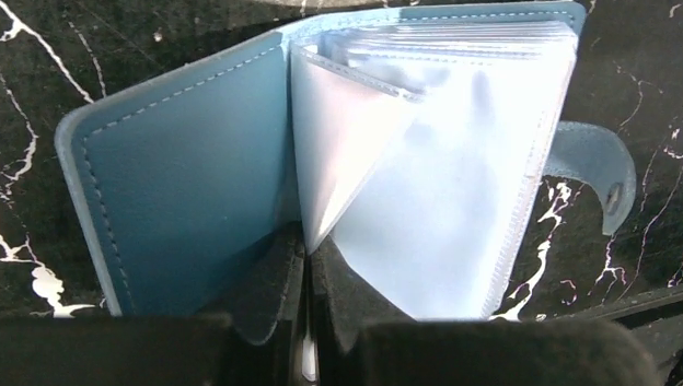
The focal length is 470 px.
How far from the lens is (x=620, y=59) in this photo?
0.169 m

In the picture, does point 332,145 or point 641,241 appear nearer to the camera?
point 332,145

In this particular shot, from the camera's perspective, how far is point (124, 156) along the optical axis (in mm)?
81

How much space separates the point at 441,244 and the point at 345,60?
64 mm

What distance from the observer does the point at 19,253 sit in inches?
5.31

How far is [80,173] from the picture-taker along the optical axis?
0.075 metres

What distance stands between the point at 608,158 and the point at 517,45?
0.101 m

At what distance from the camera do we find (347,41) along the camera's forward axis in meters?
0.122

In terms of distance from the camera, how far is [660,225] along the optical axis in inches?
9.31

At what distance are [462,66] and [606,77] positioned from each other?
8.3 cm

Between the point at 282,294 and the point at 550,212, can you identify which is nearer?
the point at 282,294

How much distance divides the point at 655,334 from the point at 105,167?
337 millimetres

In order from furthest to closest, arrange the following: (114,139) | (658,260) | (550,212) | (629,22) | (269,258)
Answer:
(658,260) > (550,212) > (629,22) > (269,258) > (114,139)

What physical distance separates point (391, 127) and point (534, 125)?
4.4cm

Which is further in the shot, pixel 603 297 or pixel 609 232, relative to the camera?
pixel 603 297

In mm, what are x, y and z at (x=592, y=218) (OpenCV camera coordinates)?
(111, 11, 215)

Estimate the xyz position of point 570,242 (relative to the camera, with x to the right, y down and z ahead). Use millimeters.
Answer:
(103, 22, 220)

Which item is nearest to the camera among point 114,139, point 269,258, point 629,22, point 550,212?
point 114,139

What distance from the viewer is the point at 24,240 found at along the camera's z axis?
133 mm

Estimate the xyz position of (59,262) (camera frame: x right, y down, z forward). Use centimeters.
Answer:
(-8.7, 2.2, 14.1)

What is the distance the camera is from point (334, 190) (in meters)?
0.115

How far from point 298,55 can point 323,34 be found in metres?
0.013

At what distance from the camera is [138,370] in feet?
0.102
